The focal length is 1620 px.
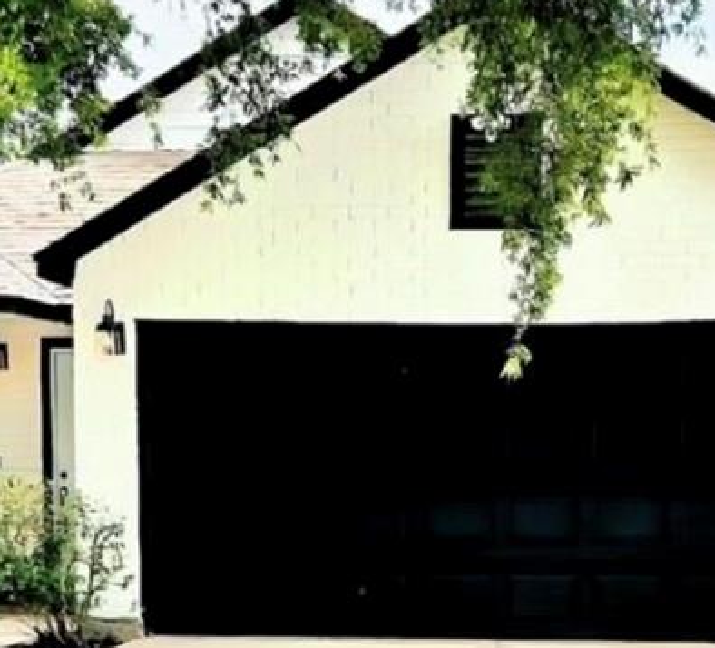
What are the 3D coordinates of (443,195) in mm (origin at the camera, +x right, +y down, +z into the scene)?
(602, -904, 11380)

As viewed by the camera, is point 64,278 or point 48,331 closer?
point 64,278

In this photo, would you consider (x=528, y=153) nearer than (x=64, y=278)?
Yes

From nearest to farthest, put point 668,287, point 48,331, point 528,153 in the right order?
point 528,153 < point 668,287 < point 48,331

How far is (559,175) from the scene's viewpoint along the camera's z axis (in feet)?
29.9

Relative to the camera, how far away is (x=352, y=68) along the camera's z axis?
10.9 meters

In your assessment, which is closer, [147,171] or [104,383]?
[104,383]

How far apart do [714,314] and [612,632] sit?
7.75 ft

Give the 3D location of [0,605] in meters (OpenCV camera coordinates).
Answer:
(-2.99, 2.36, 13.50)

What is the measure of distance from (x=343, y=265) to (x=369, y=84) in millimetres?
1294

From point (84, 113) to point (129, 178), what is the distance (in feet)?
20.1

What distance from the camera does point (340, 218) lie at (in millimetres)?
11494

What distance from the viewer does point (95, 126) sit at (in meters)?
10.6

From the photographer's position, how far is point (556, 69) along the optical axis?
877 cm

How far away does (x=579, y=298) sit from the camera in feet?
37.4

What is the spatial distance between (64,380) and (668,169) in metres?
5.86

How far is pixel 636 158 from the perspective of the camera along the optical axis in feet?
36.7

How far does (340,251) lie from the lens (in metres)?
11.5

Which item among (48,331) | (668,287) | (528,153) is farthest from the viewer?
(48,331)

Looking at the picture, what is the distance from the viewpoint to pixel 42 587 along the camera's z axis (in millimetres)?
10936

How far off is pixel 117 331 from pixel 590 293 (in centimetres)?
336

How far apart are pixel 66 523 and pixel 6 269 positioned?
3.73 m

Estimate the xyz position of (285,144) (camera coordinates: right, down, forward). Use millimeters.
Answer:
(-511, -1280, 11499)
